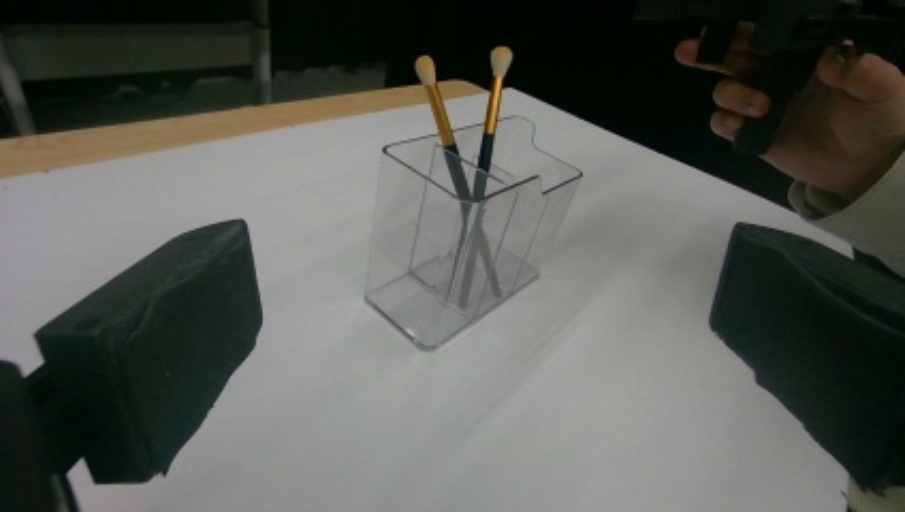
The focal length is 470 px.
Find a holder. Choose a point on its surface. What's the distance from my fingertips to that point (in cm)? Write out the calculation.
Where the fingertips would meet: pixel (473, 236), depth ≈ 10.8 cm
Holder: pixel (459, 246), depth ≈ 22.3 cm
Forward = object depth − fingertip depth = 22.3 − 10.8 = 11.5 cm
Right of the fingertips ≈ -0.1 cm
Down from the fingertips ≈ 0.0 cm
Total distance = √(forward² + right² + down²) = √(11.5² + (-0.1)² + 0.0²) = 11.5 cm
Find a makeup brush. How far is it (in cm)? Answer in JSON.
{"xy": [500, 56], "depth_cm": 28.0}
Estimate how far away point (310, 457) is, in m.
0.203
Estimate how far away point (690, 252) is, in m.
0.431
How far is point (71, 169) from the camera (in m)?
0.334
